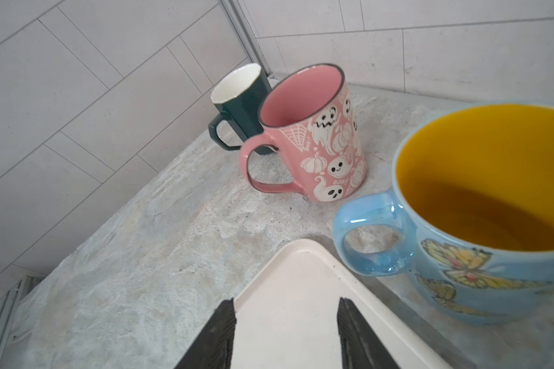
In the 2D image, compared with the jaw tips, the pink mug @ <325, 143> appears higher.
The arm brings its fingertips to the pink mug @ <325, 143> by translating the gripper 39 mm right, 28 mm up and 134 mm forward.
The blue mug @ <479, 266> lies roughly 86 mm from the fingertips.
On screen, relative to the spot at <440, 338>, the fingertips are higher.
